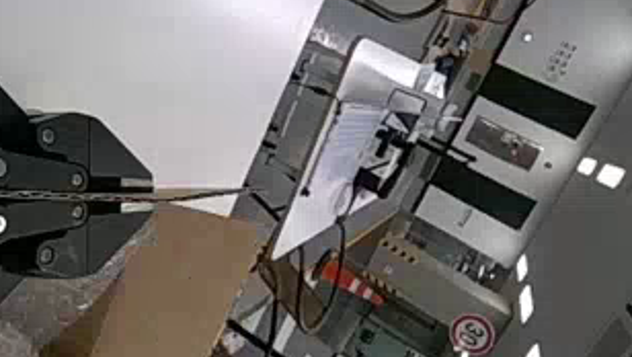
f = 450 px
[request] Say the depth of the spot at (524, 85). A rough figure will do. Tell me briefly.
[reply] Close to 8.7 meters.
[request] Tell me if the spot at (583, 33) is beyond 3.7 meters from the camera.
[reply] Yes.
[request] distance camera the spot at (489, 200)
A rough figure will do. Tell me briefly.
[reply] Approximately 9.2 meters.
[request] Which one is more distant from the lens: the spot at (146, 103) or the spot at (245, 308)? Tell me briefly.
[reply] The spot at (245, 308) is farther.
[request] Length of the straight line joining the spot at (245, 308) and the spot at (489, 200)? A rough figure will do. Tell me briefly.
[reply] 7.1 meters or so.
